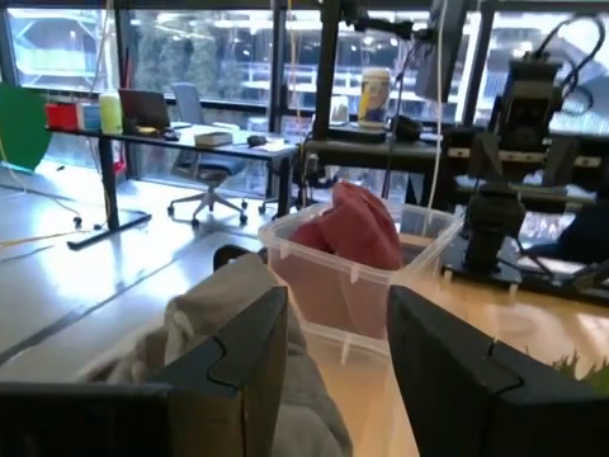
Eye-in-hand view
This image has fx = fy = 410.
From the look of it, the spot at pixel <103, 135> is 229 centimeters from the camera.
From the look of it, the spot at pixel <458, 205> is 110 centimeters from the camera.
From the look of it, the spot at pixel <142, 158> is 399 centimeters from the camera.
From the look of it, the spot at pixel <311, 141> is 118 centimeters from the camera.
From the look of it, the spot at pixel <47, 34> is 393 centimeters from the camera.
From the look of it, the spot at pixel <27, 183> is 382 centimeters from the camera.
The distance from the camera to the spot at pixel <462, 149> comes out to 55 centimeters.
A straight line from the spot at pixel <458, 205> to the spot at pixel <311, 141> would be 44 centimeters long.
